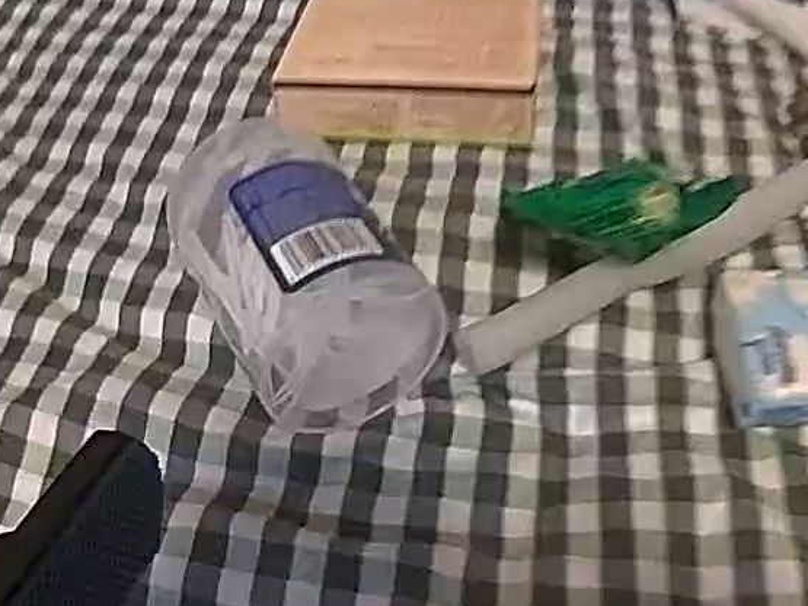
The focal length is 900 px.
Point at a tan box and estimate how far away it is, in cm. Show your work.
Location: (382, 61)
Endpoints: (280, 59), (539, 67)
Size in the image = sqrt((539 - 280)^2 + (67 - 59)^2) = 259 px
Physical size: about 10.3 cm
Depth = focal length * physical size / size in the image = 900 * 10.3 / 259 = 35.8 cm
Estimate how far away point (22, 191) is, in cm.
32.3
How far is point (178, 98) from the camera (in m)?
0.371
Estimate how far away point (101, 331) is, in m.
0.282
